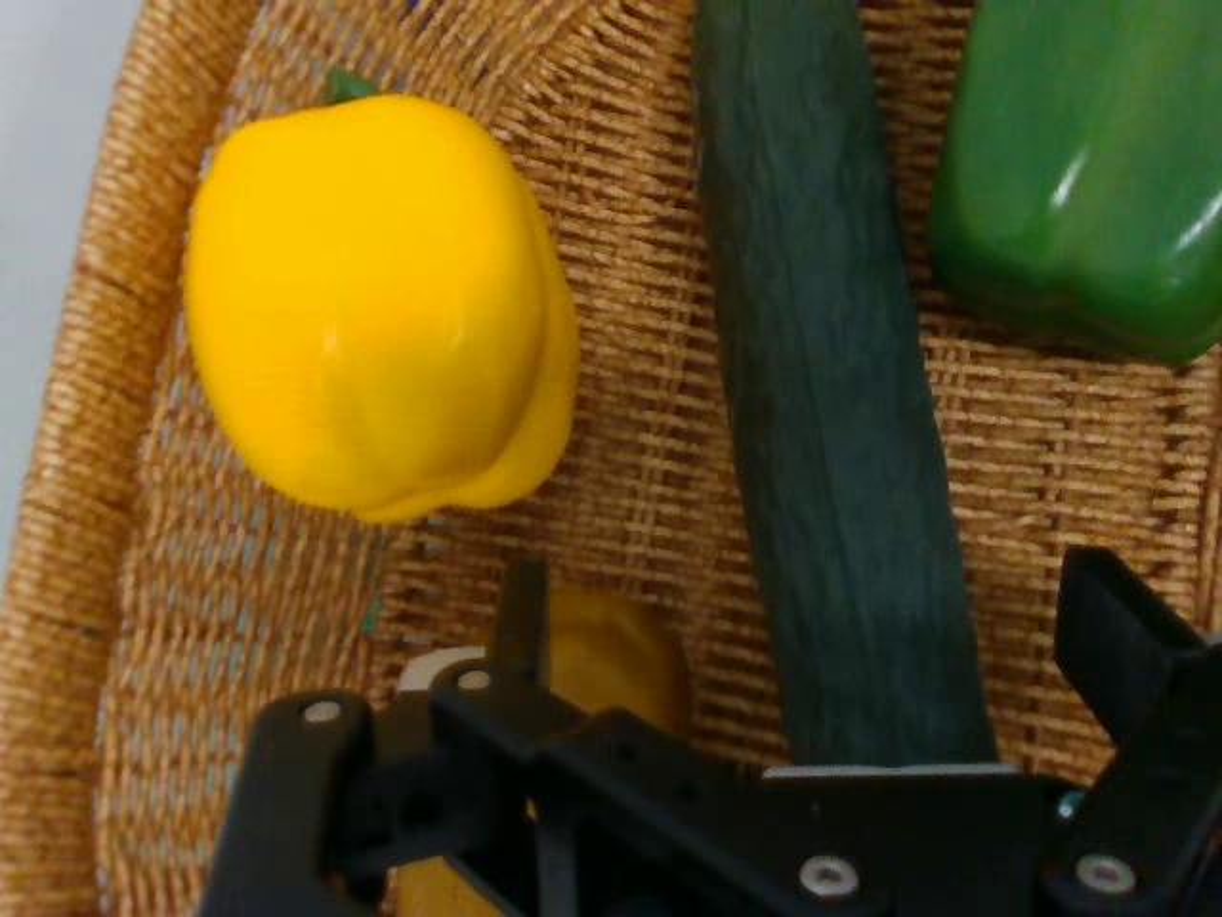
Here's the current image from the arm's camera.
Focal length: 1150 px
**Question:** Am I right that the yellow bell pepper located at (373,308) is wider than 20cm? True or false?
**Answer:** False

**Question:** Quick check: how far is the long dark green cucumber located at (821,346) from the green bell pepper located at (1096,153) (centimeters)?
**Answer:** 5.4cm

